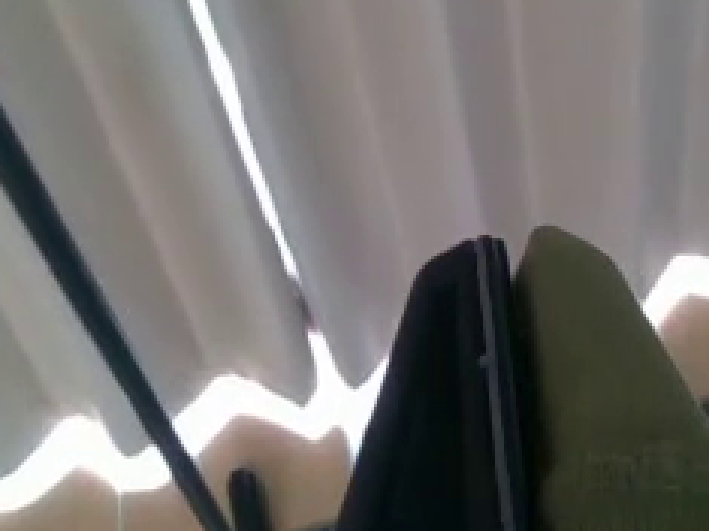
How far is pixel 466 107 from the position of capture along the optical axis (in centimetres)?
94.3

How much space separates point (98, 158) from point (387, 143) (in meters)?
0.281

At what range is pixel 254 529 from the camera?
1.116 m

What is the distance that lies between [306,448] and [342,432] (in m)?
0.048

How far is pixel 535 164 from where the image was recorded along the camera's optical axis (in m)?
1.041

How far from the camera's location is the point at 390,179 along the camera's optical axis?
102.8 centimetres

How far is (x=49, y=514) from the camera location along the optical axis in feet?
3.978

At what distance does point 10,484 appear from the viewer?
4.094ft

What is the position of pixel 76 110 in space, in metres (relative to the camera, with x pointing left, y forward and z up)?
(0.255, 0.939, 0.143)

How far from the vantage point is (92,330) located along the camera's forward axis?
0.687 metres

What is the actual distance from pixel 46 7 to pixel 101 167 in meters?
0.171

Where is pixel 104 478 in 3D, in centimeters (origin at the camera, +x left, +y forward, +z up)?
(30.9, 123.2, -26.4)

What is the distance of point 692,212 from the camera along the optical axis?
112.9 cm

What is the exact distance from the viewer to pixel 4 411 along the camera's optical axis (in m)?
1.193

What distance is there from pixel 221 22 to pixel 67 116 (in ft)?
0.612

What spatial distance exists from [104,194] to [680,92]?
59.1 cm

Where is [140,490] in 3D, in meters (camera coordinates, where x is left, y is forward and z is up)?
(0.260, 1.211, -0.274)
